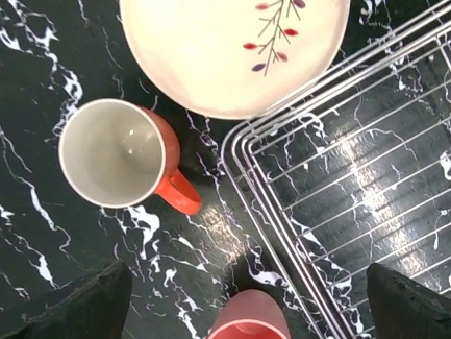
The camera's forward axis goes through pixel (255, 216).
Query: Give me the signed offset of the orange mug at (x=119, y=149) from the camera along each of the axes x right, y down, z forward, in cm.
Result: [-13.2, -6.4, 39.1]
